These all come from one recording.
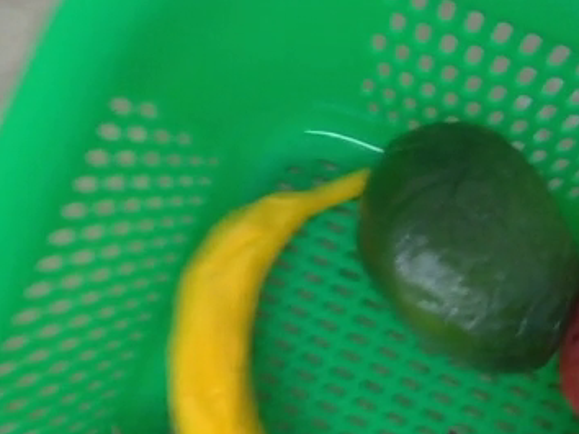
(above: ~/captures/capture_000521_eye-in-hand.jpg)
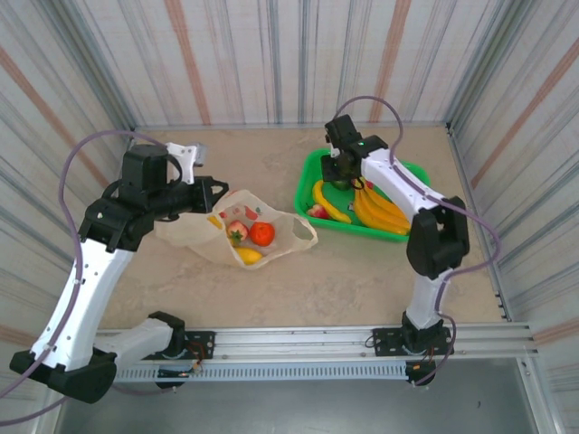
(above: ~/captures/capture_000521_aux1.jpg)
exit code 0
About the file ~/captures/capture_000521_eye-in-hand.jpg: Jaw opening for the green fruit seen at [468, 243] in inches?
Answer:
Around 2.9 inches
